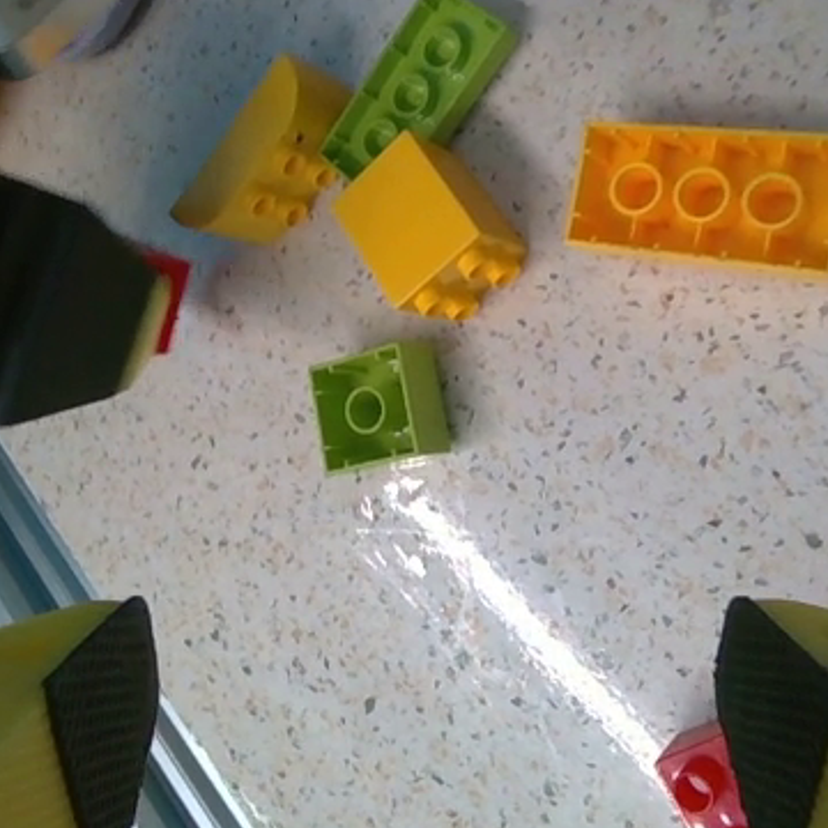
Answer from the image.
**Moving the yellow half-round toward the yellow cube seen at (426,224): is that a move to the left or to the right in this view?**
right

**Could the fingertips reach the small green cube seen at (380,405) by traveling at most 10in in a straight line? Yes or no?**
yes

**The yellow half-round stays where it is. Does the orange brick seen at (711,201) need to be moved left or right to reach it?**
left

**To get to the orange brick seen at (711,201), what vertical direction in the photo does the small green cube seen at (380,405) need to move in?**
up

